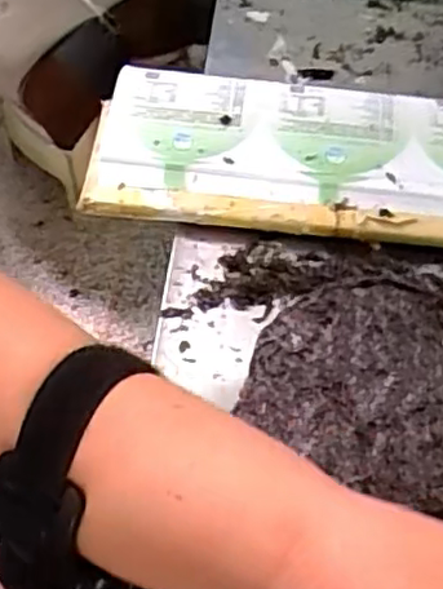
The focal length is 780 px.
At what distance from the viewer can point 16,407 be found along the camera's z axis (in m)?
0.233

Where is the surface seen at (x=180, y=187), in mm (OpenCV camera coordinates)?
(-44, -112, 840)

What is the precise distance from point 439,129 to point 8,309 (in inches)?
27.06

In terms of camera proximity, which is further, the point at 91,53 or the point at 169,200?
the point at 91,53

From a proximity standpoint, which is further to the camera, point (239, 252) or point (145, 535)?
point (239, 252)

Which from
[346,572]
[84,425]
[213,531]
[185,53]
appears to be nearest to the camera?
[346,572]

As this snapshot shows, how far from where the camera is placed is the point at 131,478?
21.3cm

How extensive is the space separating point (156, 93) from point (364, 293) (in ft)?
1.271

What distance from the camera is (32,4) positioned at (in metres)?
1.429

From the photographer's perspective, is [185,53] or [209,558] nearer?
[209,558]

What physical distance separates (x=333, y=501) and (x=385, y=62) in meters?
0.904

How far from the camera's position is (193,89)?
0.895 m

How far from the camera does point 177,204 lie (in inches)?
32.74

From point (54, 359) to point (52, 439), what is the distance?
0.026 m

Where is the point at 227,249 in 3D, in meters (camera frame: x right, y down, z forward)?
(0.006, -0.045, 0.817)

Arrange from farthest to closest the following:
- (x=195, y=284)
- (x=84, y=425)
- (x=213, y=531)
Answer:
1. (x=195, y=284)
2. (x=84, y=425)
3. (x=213, y=531)

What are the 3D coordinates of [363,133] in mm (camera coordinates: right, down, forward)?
(152, -171, 856)

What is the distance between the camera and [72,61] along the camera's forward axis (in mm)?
1473

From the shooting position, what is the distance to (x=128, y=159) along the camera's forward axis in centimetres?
85.4

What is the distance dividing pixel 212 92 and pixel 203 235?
17.4 centimetres

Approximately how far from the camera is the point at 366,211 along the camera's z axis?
81.2cm

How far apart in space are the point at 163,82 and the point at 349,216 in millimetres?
270

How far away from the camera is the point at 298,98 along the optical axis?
0.870 metres
